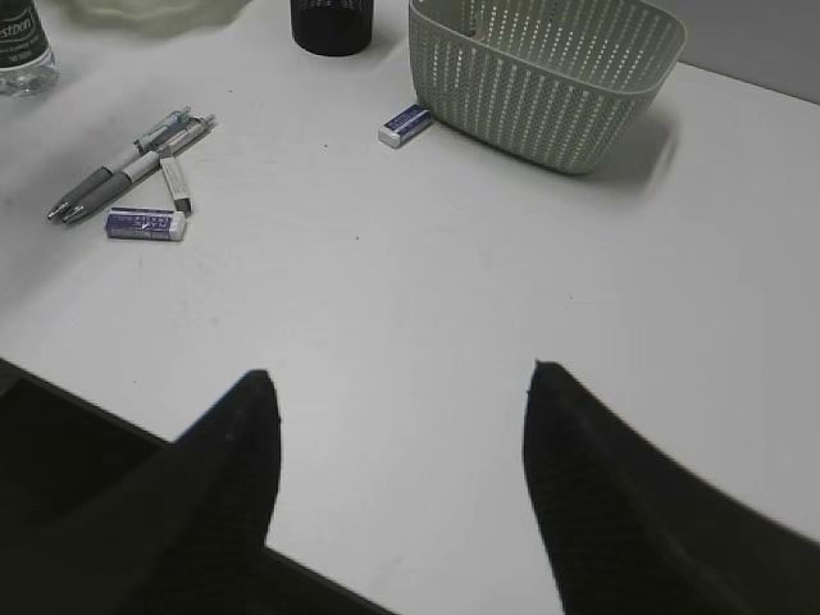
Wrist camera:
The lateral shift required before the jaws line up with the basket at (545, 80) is 0.106 m right.
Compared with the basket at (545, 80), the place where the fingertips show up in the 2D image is lower.
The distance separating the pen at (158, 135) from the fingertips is 0.437 m.
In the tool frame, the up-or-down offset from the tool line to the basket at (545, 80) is 0.019 m up.
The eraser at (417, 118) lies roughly 0.437 m from the fingertips.
